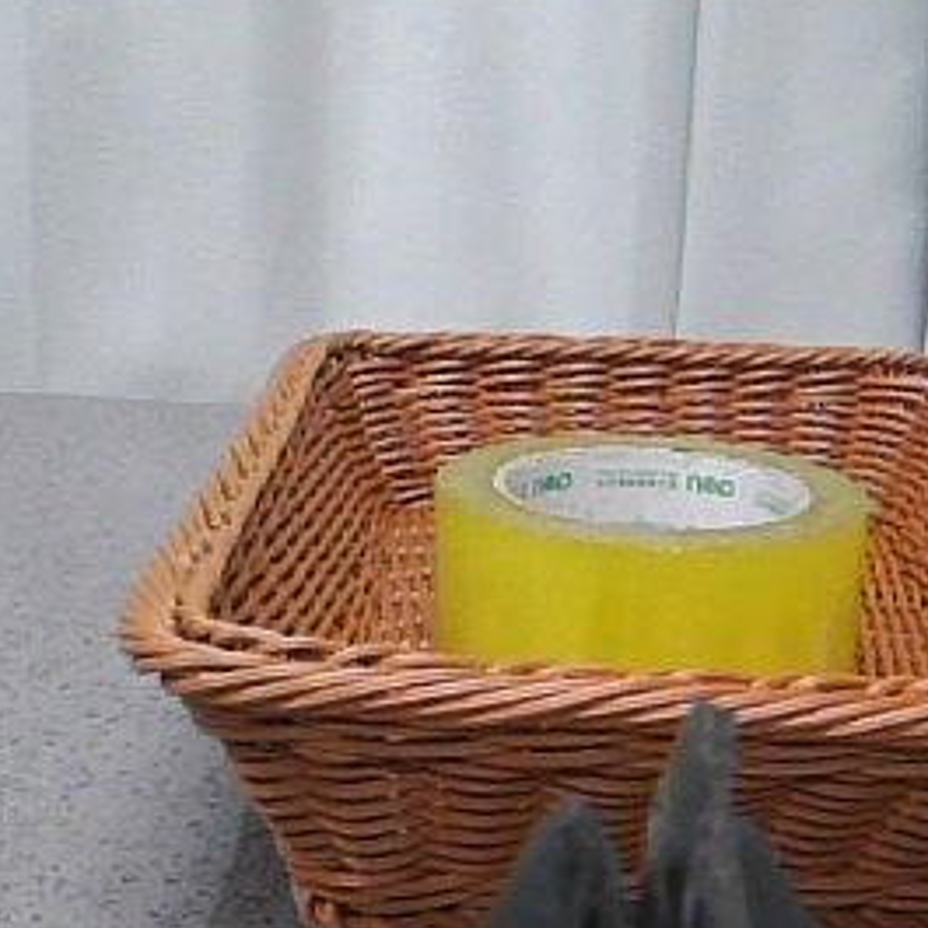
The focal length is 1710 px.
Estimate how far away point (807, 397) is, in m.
0.619
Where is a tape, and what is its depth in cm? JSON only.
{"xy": [583, 548], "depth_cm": 38.6}
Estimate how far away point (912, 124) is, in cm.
76.5
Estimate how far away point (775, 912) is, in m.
0.101
